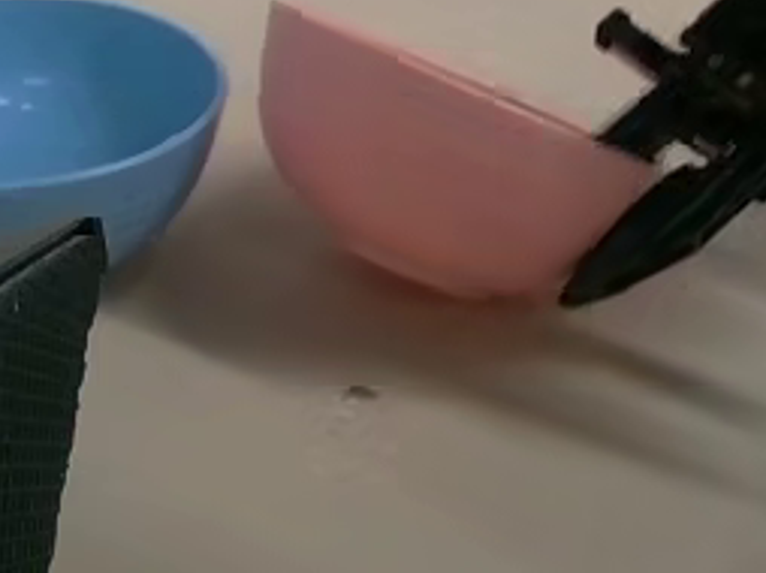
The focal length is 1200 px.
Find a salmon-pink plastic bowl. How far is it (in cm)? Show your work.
Pixel: (447, 182)
Edges: (261, 102), (593, 246)
Size in the image = sqrt((593 - 261)^2 + (246 - 102)^2) = 362 px
Physical size: about 9.9 cm
Distance = focal length * physical size / size in the image = 1200 * 9.9 / 362 = 32.8 cm
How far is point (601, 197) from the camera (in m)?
0.32
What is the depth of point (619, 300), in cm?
35.4
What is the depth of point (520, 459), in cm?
29.4
